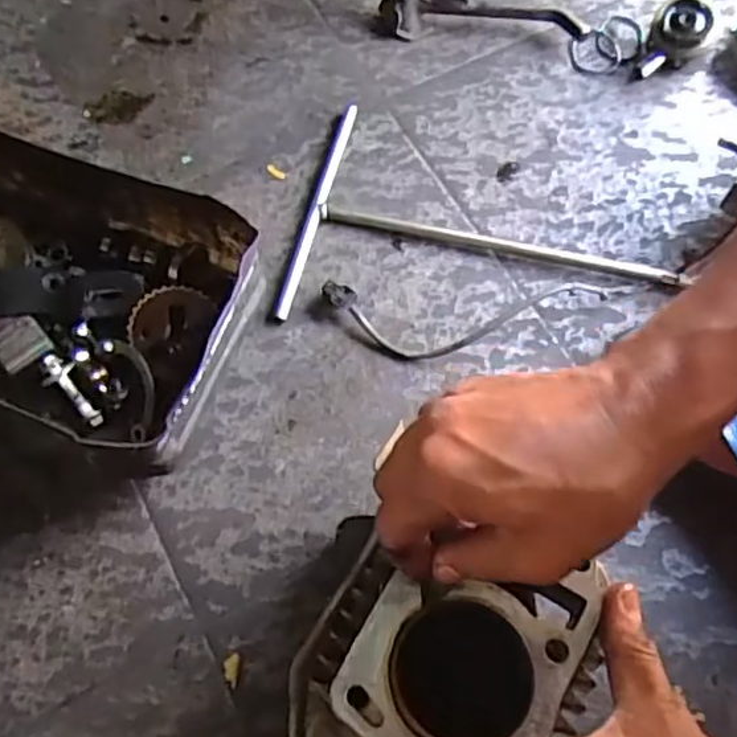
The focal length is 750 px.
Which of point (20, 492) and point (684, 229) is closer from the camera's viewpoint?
point (20, 492)

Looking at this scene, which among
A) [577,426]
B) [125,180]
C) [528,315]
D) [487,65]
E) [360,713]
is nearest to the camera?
[577,426]

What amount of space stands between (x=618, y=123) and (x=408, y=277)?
0.733 feet

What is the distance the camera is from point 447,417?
30.1 centimetres

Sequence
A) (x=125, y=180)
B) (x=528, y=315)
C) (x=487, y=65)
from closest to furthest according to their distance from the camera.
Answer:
(x=125, y=180) → (x=528, y=315) → (x=487, y=65)

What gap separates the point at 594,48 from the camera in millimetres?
630

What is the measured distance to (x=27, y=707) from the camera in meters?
0.427

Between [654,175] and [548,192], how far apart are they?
8.5cm

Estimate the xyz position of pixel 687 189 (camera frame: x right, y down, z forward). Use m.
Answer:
(0.246, -0.138, 0.578)

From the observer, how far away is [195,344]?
489mm

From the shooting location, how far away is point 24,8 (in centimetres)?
63.1

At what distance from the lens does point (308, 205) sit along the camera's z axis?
0.563 m

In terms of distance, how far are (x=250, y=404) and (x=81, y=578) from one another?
150 millimetres

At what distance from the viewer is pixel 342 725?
1.088 ft

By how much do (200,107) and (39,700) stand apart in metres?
0.439

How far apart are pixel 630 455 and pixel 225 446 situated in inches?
11.38

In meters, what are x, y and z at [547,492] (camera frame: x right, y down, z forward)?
(0.065, 0.045, 0.274)

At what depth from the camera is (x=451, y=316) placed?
533 mm

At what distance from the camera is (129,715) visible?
42.7cm

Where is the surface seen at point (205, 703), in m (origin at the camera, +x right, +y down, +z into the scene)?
(-0.094, 0.192, 0.431)

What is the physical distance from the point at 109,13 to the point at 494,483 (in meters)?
0.565

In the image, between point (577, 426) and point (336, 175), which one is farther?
point (336, 175)

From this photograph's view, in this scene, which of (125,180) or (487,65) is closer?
(125,180)
